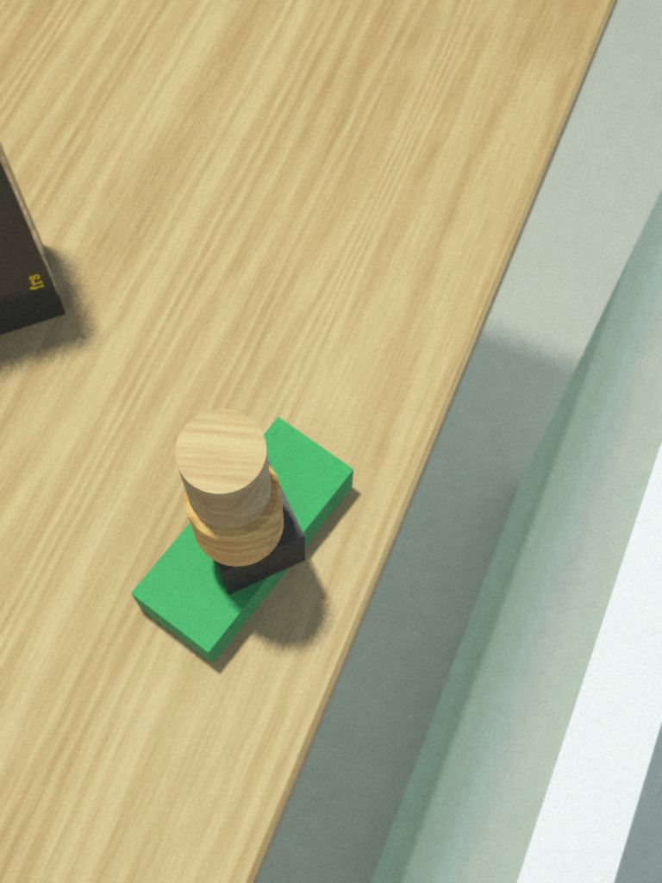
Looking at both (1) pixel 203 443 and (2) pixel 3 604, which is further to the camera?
(2) pixel 3 604

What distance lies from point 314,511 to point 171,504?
60 mm

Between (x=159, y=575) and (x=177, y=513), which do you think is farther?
(x=177, y=513)

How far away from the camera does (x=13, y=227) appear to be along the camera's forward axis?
0.409 metres

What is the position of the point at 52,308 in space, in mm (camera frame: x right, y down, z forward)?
(-114, -54, 465)

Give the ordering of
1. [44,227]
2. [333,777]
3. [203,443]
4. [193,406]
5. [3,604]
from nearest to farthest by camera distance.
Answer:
[203,443] < [3,604] < [193,406] < [44,227] < [333,777]

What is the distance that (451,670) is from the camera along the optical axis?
1.144 metres

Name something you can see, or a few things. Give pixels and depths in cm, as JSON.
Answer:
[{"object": "cylinder", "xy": [224, 467], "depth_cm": 32.7}]

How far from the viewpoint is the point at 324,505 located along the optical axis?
0.422 meters

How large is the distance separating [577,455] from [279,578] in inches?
8.09

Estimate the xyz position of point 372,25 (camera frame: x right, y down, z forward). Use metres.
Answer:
(0.020, -0.195, 0.533)

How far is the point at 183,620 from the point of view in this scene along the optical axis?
0.405m

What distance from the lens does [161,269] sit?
48.2 cm

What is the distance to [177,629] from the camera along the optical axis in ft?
1.337

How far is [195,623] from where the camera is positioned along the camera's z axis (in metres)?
0.405

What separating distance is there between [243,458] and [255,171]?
0.700 ft

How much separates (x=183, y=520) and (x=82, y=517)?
3.9 cm

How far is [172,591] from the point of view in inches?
16.11
